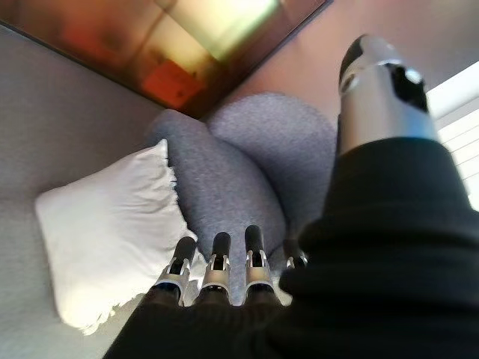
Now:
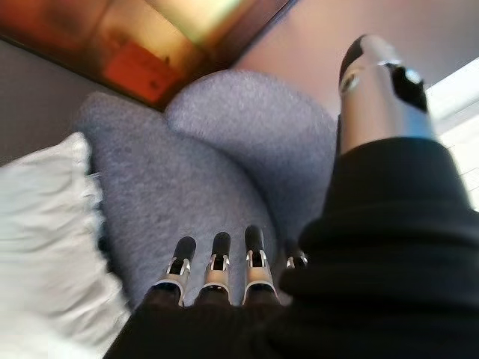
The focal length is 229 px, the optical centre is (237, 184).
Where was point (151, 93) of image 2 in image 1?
[177, 100]
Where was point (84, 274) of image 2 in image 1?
[180, 228]
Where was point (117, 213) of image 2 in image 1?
[190, 192]
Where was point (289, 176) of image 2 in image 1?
[297, 173]
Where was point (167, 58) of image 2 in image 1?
[194, 73]
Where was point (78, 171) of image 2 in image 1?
[165, 165]
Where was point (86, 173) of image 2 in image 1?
[167, 166]
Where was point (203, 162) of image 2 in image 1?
[235, 160]
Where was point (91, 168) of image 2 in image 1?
[168, 163]
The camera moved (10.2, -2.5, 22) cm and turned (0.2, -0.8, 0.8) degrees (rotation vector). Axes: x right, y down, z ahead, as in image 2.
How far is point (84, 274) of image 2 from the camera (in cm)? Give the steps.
In image 1: (180, 228)
Lens distortion: small
Without the rotation = (180, 228) rotated by (-0.2, 0.8, -0.8) degrees = (184, 229)
Disparity in x = 184 - 84 = 100 px
Pixels from centre = 184 - 237 = -53 px
Depth = (focal length * move right - pixels from centre * move ahead) / disparity = (229 * 10.2 - (-53) * 22) / 100 = (2335.8 - (-1166)) / 100 = 3501.8 / 100 = 35.0 cm
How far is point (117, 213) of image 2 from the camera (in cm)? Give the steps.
In image 1: (190, 192)
Lens distortion: small
Without the rotation = (190, 192) rotated by (-0.2, 0.8, -0.8) degrees = (193, 193)
Disparity in x = 193 - 117 = 76 px
Pixels from centre = 193 - 237 = -44 px
Depth = (focal length * move right - pixels from centre * move ahead) / disparity = (229 * 10.2 - (-44) * 22) / 76 = (2335.8 - (-968)) / 76 = 3303.8 / 76 = 43.5 cm
